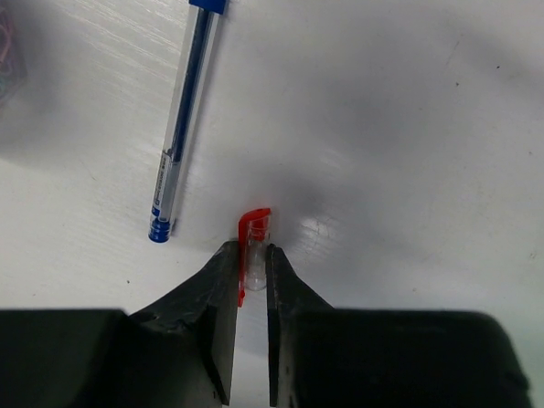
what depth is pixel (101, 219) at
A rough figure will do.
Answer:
0.14 meters
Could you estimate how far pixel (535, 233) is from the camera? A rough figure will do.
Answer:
0.15 meters
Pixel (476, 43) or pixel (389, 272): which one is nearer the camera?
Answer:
Pixel (476, 43)
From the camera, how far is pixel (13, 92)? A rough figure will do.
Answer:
0.12 meters
